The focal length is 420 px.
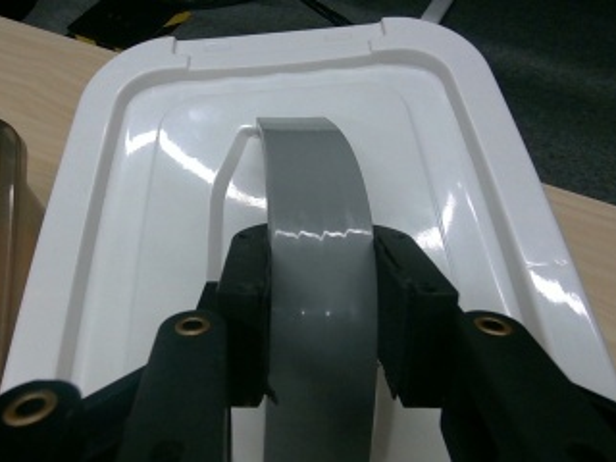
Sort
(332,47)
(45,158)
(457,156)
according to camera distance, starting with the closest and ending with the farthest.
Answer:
(457,156) < (332,47) < (45,158)

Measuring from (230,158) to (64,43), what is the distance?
426 millimetres

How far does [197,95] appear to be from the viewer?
0.580ft

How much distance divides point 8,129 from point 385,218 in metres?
0.200

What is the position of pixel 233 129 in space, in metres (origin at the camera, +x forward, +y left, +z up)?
(0.167, 0.030, 0.041)

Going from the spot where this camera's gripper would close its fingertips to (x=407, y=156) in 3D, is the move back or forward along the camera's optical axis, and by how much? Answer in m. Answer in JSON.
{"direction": "forward", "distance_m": 0.039}

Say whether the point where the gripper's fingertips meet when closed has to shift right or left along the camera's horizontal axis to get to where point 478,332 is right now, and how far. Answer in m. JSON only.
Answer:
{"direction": "right", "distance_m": 0.025}

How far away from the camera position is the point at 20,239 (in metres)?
0.182

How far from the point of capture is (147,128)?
16.9 centimetres

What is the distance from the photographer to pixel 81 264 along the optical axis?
0.403ft

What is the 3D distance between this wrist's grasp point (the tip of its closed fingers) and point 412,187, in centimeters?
5.0

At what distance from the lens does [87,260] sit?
12.7 cm

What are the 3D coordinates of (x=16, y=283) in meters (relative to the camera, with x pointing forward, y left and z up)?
(0.169, 0.124, -0.023)

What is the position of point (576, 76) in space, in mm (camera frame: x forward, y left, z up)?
(1403, -868, 502)

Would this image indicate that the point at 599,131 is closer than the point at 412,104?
No

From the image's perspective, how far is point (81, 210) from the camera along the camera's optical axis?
0.134 m

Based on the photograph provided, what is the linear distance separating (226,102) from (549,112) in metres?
1.406

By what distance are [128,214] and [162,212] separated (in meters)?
0.012

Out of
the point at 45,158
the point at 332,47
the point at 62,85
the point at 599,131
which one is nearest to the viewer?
the point at 332,47

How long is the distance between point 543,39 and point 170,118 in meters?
1.711

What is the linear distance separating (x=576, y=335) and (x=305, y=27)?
161.0 cm

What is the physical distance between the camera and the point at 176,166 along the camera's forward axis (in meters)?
0.159

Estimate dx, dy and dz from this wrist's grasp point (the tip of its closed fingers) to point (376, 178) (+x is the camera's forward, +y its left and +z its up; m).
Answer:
(0.036, -0.022, 0.027)

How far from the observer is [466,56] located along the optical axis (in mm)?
171

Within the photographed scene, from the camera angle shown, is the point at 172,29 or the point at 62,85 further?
the point at 172,29

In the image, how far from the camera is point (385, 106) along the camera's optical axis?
16.8 cm

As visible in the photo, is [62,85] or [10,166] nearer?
[10,166]
